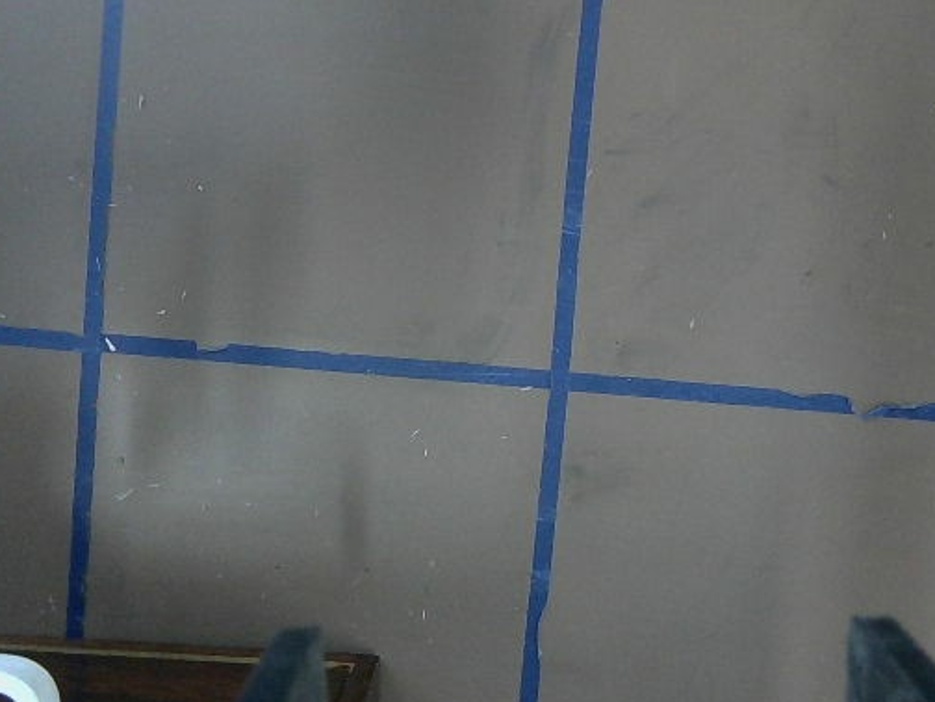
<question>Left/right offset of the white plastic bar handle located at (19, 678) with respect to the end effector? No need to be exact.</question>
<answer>It comes to 20 cm left.</answer>
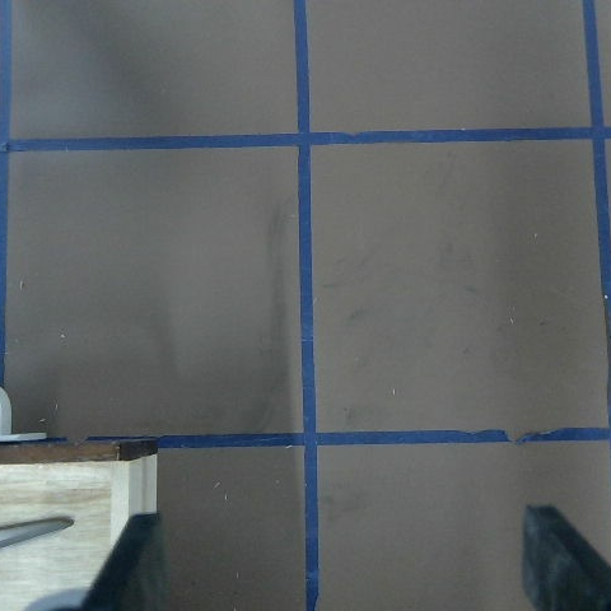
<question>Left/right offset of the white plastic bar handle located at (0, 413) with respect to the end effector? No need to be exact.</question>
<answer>It comes to 17 cm left.</answer>
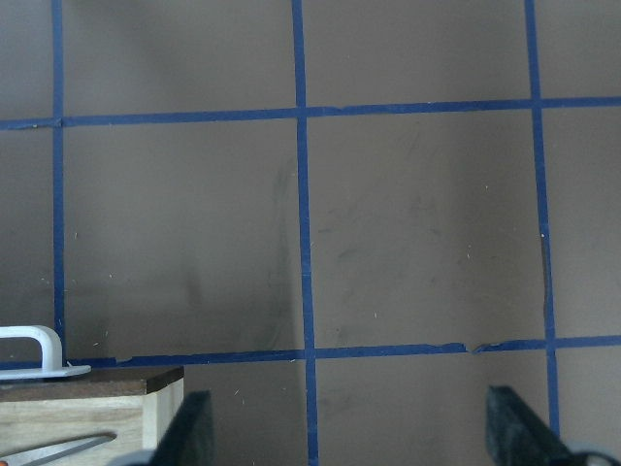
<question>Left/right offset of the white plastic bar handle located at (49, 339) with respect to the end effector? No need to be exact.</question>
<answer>It comes to 19 cm left.</answer>
